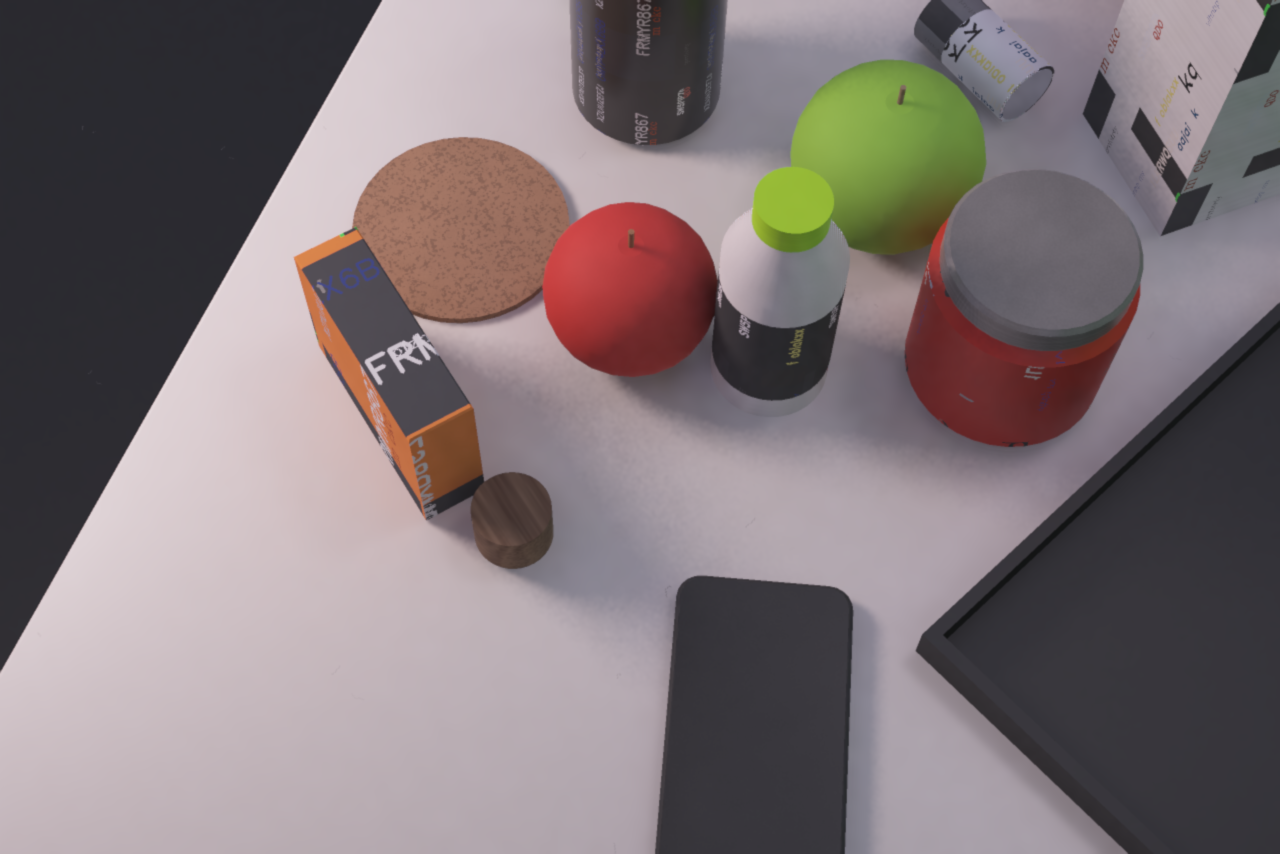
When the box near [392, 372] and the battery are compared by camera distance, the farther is the battery.
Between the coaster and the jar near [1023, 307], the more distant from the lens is the coaster.
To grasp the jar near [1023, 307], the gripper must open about 81 mm.
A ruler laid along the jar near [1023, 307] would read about 116 mm.
